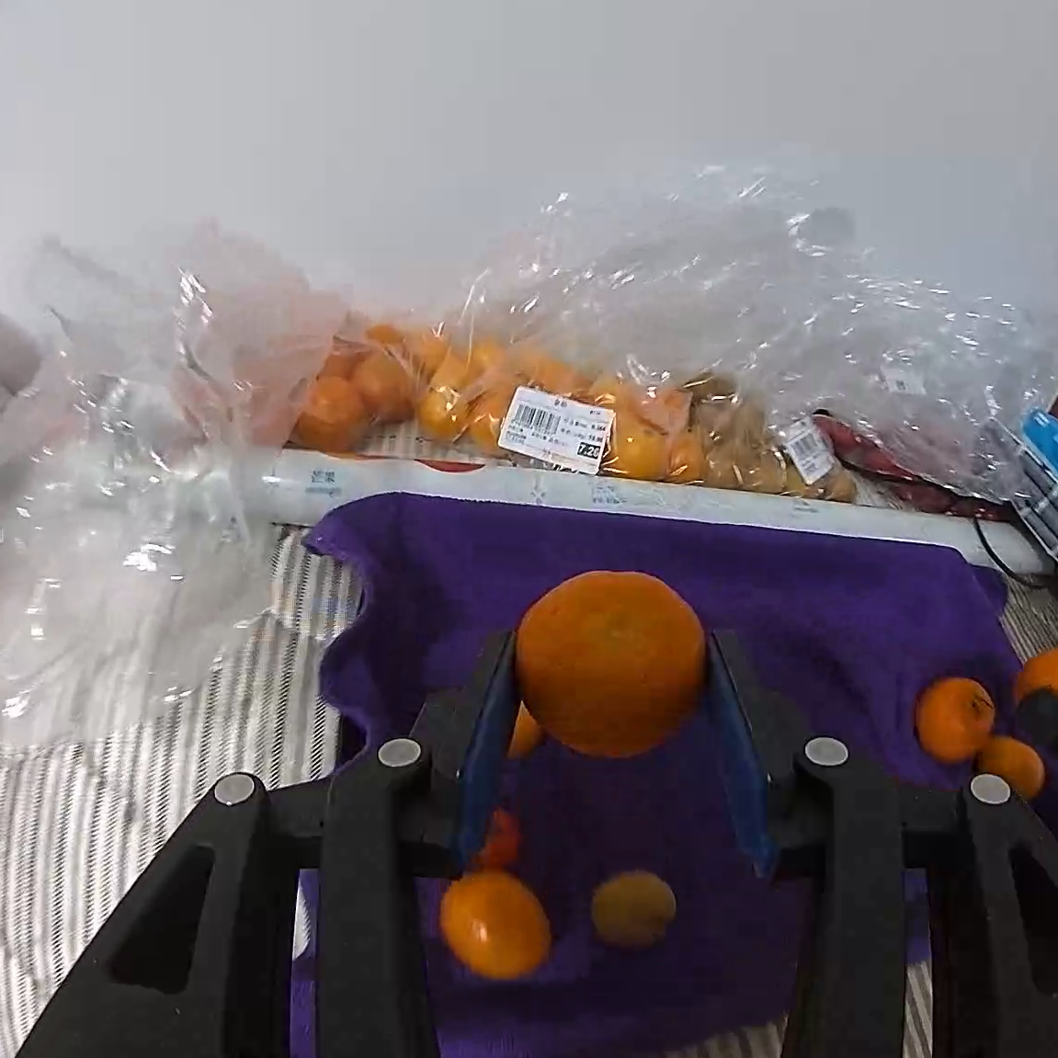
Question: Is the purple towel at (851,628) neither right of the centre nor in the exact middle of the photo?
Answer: No

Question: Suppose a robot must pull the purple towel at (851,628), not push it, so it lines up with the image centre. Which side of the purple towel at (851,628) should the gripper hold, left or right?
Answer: Left

